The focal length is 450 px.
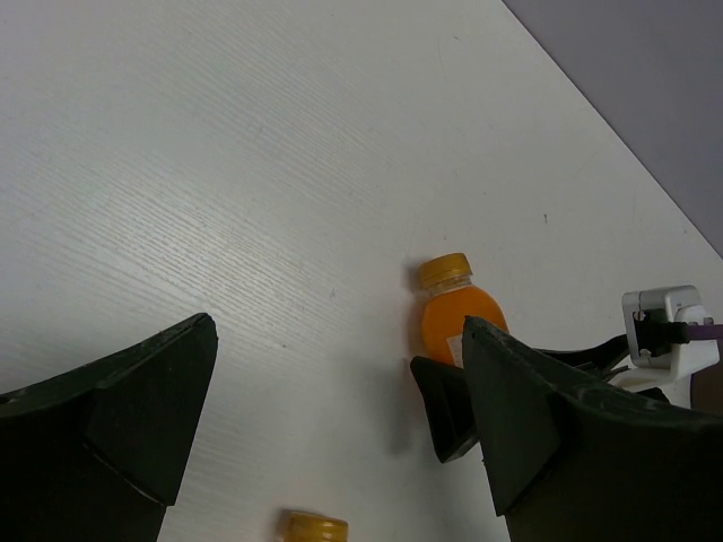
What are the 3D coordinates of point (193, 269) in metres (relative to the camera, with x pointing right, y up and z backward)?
(-0.100, 0.004, -0.278)

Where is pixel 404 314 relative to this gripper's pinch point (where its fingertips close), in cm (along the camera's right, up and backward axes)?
(4.7, -1.5, -20.7)

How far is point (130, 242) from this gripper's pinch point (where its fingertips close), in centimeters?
17.2

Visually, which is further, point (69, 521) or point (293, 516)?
point (293, 516)

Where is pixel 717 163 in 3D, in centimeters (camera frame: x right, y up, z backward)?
(43.2, 13.3, -51.9)

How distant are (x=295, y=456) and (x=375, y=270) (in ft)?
0.48

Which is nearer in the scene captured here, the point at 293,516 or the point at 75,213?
the point at 75,213

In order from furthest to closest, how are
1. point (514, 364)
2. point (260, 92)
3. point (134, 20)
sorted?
1. point (260, 92)
2. point (134, 20)
3. point (514, 364)

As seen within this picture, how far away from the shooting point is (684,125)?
19.35 inches

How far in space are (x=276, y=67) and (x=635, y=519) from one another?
0.33 meters

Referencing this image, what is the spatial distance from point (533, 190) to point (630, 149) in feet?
0.67

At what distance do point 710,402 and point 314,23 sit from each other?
64.9 centimetres

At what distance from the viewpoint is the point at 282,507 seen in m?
0.30

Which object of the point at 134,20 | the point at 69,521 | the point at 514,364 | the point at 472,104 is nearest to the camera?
the point at 69,521

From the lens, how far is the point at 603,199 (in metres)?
0.51

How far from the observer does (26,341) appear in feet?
0.76

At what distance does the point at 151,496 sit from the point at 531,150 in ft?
1.49

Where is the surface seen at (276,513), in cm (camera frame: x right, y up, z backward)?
(-5.1, -15.9, -29.3)

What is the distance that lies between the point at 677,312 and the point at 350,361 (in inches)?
7.98

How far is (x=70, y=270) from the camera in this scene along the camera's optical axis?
244mm

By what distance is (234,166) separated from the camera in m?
0.29

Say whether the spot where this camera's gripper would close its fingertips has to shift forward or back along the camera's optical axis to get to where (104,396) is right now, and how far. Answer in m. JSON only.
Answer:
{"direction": "back", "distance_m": 0.066}

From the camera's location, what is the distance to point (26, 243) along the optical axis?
0.23 metres

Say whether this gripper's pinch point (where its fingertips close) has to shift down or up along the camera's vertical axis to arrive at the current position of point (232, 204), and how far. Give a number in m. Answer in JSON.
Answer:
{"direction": "up", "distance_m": 0.063}

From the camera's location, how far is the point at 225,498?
27.7 centimetres

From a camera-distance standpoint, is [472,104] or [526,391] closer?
[526,391]

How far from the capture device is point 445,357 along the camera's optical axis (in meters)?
0.32
